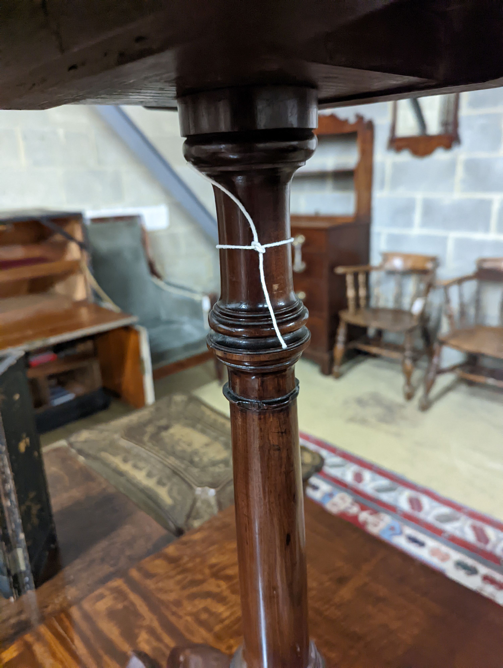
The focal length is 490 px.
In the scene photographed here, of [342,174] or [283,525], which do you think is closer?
[283,525]

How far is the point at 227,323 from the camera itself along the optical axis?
49 centimetres

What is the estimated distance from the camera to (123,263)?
2.85m

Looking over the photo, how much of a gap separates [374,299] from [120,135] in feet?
5.93

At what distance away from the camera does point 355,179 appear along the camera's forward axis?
3.00 m

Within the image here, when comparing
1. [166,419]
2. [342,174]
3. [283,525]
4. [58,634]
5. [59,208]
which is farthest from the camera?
[342,174]

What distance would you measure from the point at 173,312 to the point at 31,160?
110cm

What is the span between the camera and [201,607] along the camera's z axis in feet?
2.61

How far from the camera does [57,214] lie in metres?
2.26

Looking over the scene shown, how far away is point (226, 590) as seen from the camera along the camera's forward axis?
32.8 inches

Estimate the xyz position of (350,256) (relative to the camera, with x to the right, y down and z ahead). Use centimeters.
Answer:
(60, -47, 295)

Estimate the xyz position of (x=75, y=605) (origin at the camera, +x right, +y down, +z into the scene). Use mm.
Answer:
(-293, 451, 813)

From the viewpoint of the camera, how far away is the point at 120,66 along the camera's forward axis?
0.36 m

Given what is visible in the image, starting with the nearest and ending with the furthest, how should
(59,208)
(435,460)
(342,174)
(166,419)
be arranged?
1. (166,419)
2. (435,460)
3. (59,208)
4. (342,174)

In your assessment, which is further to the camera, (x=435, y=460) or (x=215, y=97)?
(x=435, y=460)

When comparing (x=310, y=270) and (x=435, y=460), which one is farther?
(x=310, y=270)

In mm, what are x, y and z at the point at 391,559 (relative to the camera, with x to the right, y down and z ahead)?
(253, 407, 881)

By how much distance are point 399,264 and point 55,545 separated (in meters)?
2.39

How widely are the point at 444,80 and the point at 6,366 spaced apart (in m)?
0.74

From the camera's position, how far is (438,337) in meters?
2.46

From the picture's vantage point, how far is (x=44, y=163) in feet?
8.54

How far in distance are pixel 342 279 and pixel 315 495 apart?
58.1 inches

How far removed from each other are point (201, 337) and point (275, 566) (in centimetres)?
211
